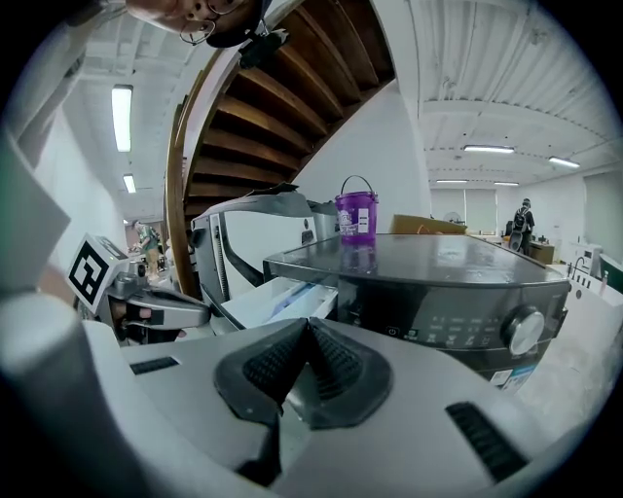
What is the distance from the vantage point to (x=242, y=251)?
57.9cm

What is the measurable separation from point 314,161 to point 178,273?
6.233 ft

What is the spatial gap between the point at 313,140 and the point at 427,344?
1.999m

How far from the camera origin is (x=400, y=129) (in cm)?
113.5

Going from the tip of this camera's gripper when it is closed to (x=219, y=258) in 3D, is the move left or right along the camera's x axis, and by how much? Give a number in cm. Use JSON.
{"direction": "left", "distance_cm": 42.6}

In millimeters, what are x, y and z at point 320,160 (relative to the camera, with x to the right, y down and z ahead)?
(103, -1033, 1601)

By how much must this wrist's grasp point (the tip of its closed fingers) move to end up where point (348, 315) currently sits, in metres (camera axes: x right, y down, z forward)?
(0.065, 0.055, 0.107)

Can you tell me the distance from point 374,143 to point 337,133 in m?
0.443

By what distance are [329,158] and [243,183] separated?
1053 millimetres

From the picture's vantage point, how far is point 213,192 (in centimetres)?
132.2

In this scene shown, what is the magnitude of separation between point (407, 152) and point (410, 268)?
1595 millimetres

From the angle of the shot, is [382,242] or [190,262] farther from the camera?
[190,262]

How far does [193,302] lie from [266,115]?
1.492 meters

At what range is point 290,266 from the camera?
285 millimetres

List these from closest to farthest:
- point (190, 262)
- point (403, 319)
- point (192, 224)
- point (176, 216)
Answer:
point (403, 319) < point (192, 224) < point (176, 216) < point (190, 262)

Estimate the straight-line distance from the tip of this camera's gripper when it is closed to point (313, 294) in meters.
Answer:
0.155

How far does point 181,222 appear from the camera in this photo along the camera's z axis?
1100 mm

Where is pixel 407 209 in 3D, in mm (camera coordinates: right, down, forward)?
(955, -371, 1300)

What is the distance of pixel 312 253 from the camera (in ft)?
1.222

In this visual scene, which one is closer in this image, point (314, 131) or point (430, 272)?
point (430, 272)

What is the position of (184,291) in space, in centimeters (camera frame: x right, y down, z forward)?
(-122.6, 43.1, 111.9)

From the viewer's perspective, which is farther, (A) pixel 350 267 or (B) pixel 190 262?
(B) pixel 190 262

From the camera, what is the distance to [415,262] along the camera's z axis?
0.225 metres

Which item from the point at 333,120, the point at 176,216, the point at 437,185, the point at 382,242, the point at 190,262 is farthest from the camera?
the point at 437,185

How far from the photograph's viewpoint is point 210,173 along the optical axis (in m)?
1.097

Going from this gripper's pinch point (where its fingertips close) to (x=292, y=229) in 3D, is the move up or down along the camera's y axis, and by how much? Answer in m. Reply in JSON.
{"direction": "up", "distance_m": 0.131}

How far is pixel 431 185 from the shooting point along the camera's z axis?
4299 millimetres
